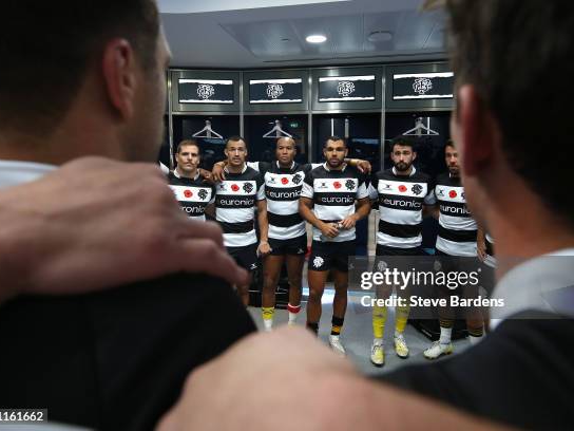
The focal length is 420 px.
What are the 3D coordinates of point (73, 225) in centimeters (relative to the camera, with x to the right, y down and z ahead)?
(-21, 1, 41)

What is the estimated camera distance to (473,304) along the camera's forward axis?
3.56 metres

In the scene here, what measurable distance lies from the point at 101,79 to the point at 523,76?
47 cm

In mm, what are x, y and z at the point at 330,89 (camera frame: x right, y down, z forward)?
(570, -1639, 5473)

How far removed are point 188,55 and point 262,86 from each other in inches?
40.8

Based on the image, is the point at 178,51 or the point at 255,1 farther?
the point at 178,51

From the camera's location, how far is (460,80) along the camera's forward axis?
1.55ft

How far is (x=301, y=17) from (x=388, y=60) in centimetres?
193

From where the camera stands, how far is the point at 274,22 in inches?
151

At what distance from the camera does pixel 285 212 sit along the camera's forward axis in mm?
3953

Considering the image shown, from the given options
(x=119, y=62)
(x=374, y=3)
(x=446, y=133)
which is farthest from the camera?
(x=446, y=133)

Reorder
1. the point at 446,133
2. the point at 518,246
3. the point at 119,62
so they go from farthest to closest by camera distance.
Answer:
the point at 446,133 → the point at 119,62 → the point at 518,246

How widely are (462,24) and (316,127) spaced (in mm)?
5463

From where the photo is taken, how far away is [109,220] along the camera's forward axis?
424mm

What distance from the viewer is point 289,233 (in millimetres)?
3937

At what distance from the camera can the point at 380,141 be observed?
18.2ft

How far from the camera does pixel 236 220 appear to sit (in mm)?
3945

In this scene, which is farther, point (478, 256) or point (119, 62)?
point (478, 256)

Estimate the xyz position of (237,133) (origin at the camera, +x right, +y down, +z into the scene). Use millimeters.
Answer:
(-701, -1169, 6033)

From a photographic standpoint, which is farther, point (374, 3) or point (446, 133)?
point (446, 133)

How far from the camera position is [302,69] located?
5530 mm

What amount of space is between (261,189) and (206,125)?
244 cm

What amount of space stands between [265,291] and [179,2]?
105 inches
